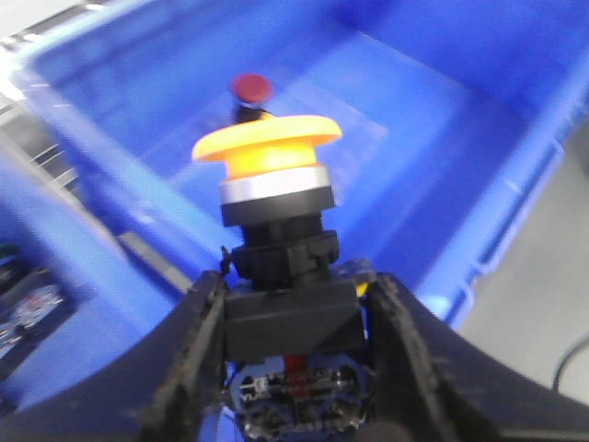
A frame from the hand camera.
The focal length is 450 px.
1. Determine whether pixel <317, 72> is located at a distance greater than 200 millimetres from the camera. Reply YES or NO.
YES
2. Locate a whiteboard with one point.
not in frame
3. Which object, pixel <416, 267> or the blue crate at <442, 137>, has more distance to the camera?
the blue crate at <442, 137>
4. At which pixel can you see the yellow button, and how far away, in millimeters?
<266, 152>, 109 millimetres
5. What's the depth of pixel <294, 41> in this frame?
about 579 millimetres
